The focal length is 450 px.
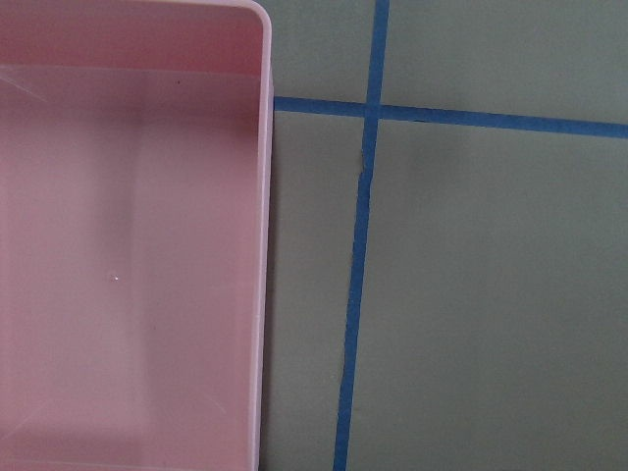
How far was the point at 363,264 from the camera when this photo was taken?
0.34m

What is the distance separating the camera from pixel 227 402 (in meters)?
0.35

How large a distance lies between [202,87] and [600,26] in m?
0.29

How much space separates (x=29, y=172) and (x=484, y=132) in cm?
33.8

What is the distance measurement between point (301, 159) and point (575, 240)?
214 mm

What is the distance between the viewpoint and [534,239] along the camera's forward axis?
0.34 metres

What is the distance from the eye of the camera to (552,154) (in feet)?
1.10

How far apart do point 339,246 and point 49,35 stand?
0.772 feet

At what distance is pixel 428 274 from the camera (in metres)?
0.34

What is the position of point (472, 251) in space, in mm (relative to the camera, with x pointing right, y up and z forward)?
(118, -13, 342)

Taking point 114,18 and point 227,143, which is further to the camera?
point 227,143

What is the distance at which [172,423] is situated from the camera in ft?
1.16

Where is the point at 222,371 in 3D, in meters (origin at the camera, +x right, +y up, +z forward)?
(-0.071, -0.106, 0.349)

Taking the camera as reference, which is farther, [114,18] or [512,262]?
[512,262]

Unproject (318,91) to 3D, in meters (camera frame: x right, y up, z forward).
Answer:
(0.002, 0.104, 0.333)

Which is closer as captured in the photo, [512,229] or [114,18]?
[114,18]

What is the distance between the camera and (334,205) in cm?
34.0

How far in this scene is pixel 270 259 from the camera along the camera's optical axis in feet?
1.12

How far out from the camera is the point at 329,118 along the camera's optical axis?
335mm

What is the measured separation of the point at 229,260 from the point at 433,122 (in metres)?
0.18

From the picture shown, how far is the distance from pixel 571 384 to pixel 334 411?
184mm
